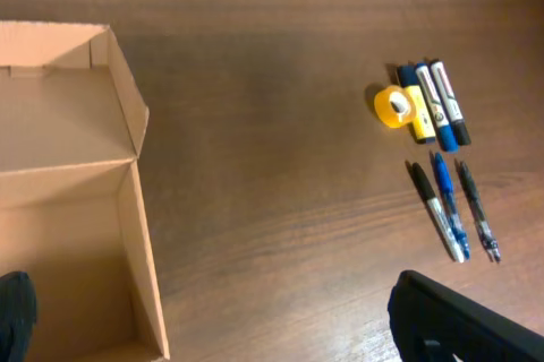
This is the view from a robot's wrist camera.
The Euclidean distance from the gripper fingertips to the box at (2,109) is 25 cm.
